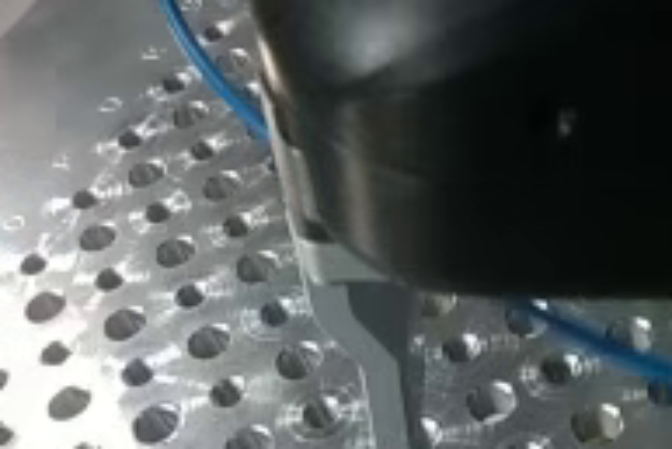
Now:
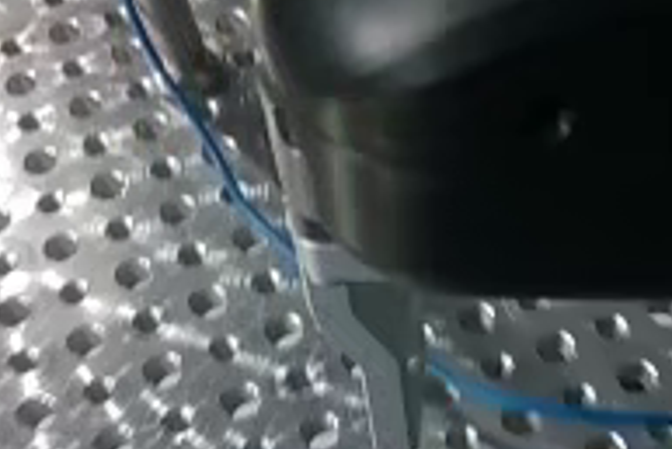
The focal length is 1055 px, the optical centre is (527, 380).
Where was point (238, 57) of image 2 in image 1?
hidden
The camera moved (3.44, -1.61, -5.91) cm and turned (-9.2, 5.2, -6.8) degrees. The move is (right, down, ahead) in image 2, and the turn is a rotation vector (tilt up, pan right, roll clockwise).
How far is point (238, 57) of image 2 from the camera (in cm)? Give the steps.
Same point in image 1: hidden, so can't triangulate
Estimated depth ≈ 28.2 cm
